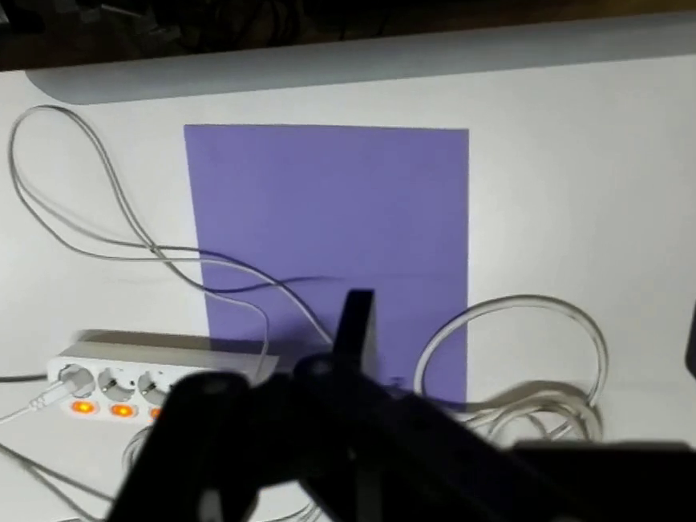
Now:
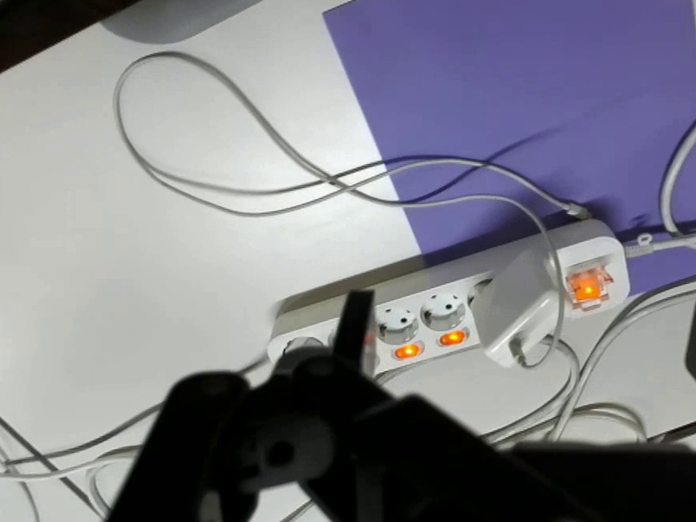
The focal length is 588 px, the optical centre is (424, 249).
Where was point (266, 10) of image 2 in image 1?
[145, 107]
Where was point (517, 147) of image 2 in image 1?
[307, 281]
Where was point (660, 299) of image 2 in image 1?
hidden
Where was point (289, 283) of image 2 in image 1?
[92, 318]
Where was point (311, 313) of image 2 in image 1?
[99, 349]
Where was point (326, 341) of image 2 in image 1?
[93, 377]
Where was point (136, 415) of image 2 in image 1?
out of view
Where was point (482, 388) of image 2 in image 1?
hidden
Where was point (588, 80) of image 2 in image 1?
[376, 251]
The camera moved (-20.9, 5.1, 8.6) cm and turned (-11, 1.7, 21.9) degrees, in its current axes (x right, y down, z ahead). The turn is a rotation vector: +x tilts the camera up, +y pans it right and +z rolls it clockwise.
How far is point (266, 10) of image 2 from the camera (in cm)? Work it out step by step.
In image 1: (145, 107)
Lens distortion: small
Without the rotation = (145, 107) rotated by (11, -1.7, -21.9) degrees = (52, 109)
Parallax in x = 52 - 266 = -214 px
Pixels from centre = 52 - 424 = -372 px
Depth = (focal length * move right - pixels from centre * move ahead) / parallax = (588 * (-20.9) - (-372) * 8.6) / (-214) = (-12289.2 - (-3199.2)) / (-214) = -9090 / (-214) = 42.5 cm
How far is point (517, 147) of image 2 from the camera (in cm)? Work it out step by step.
In image 1: (307, 281)
Lens distortion: small
Without the rotation = (307, 281) rotated by (11, -1.7, -21.9) degrees = (288, 215)
Parallax in x = 288 - 517 = -229 px
Pixels from centre = 288 - 424 = -136 px
Depth = (focal length * move right - pixels from centre * move ahead) / parallax = (588 * (-20.9) - (-136) * 8.6) / (-229) = (-12289.2 - (-1169.6)) / (-229) = -11119.6 / (-229) = 48.6 cm
